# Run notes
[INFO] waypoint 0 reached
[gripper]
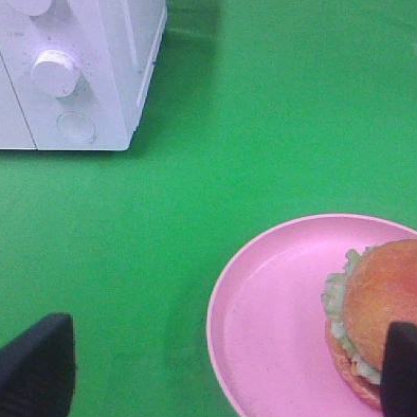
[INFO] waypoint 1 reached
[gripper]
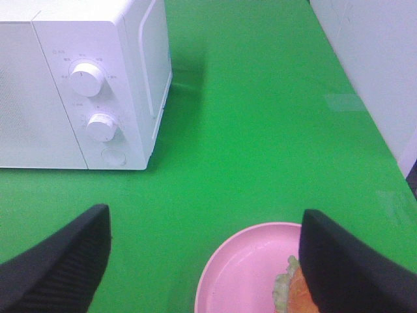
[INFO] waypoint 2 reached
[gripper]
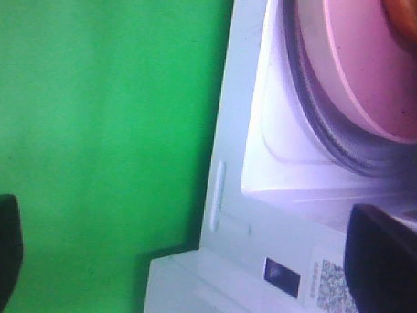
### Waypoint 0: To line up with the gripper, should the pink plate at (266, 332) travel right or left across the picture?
left

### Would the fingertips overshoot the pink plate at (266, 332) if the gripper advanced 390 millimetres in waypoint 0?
Yes

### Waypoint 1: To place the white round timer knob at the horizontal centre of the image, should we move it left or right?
right

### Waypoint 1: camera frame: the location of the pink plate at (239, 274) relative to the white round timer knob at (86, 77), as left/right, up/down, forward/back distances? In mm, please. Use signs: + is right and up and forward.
[179, -231, 9]

